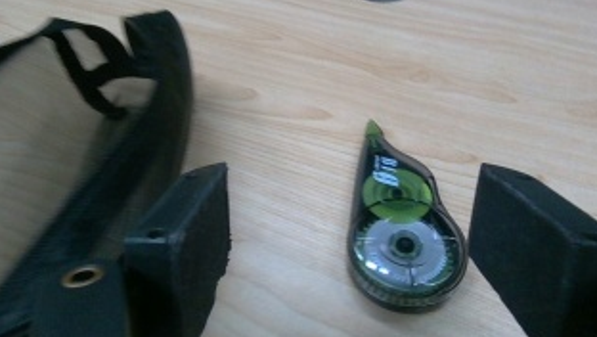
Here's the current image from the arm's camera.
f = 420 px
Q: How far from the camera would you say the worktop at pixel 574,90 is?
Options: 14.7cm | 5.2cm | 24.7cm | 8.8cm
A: 24.7cm
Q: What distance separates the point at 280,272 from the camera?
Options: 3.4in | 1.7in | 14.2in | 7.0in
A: 7.0in
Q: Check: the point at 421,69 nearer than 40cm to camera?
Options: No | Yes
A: Yes
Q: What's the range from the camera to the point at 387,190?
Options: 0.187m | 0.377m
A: 0.187m
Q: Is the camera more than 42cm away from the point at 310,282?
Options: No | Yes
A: No
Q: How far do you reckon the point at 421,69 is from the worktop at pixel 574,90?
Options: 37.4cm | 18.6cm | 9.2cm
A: 9.2cm
